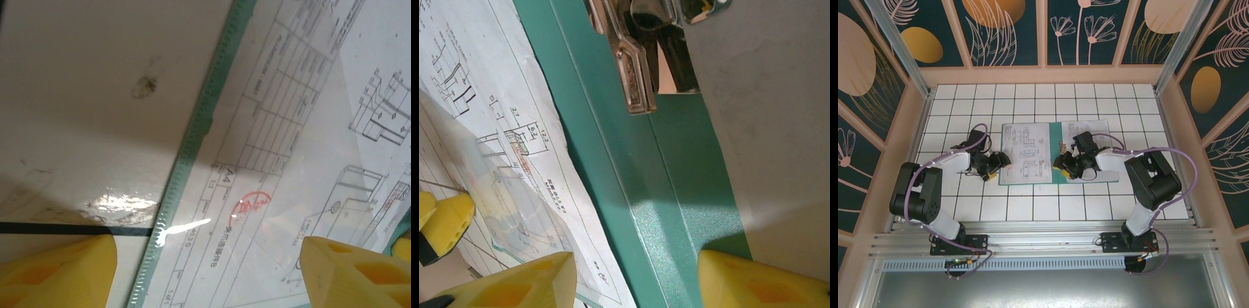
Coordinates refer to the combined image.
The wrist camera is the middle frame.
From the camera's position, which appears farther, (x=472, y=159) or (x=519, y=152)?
(x=472, y=159)

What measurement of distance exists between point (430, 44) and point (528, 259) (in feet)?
0.520

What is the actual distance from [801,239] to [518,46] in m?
0.108

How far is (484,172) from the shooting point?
0.208m

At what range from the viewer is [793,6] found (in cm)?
4.6

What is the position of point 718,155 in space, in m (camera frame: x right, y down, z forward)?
(0.023, 0.000, 0.068)

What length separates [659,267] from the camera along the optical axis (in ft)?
0.353

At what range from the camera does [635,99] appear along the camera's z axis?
0.238 feet

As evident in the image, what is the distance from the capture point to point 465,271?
64.5 cm

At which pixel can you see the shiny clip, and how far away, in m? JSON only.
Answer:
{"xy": [630, 64], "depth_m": 0.069}

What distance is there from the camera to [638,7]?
2.50 inches

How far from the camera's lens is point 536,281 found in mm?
70

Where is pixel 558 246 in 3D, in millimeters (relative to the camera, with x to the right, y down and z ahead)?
(-39, 55, 168)

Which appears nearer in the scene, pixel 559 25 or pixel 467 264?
pixel 559 25

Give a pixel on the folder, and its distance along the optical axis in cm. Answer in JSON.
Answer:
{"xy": [682, 179], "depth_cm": 8.0}

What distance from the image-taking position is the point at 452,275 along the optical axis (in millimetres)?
629

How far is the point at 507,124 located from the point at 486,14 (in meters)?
0.050

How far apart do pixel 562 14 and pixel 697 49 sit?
0.044 meters

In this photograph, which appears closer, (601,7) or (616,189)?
(601,7)
